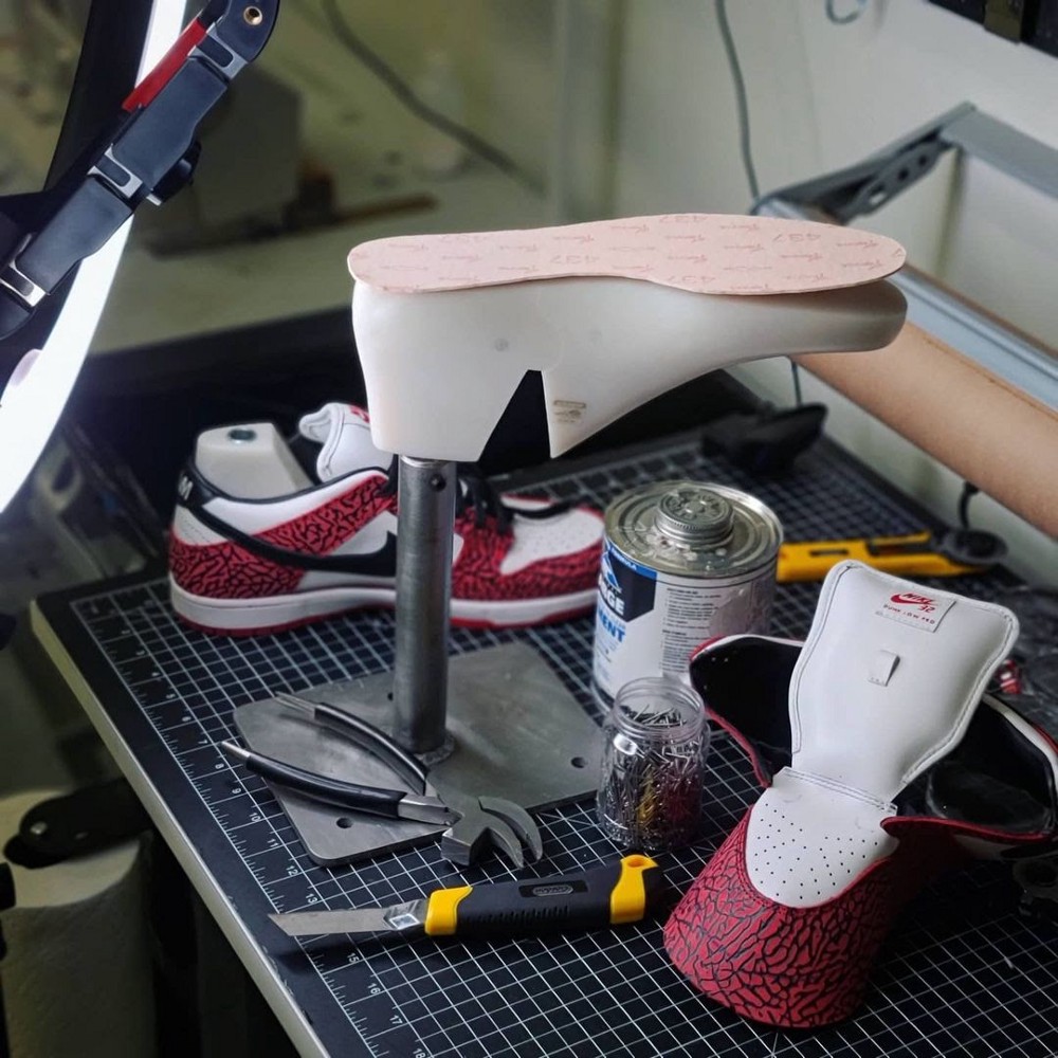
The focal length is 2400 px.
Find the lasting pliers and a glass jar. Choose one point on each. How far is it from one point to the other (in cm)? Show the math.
Lasting pliers: at (401, 804), depth ≈ 128.2 cm
Glass jar: at (653, 765), depth ≈ 126.7 cm
Offset across the image ≈ 13.5 cm
Depth offset = 128.2 − 126.7 = 1.5 cm
Distance = √(offset across the image² + depth offset²) = √(13.5² + 1.5²) = 13.6 cm
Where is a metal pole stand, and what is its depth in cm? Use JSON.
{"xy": [436, 704], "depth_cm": 132.5}
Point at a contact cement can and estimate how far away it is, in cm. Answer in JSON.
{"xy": [679, 577], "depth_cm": 131.2}
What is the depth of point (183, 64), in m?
1.123
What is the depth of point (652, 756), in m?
1.268
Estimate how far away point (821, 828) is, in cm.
119.0
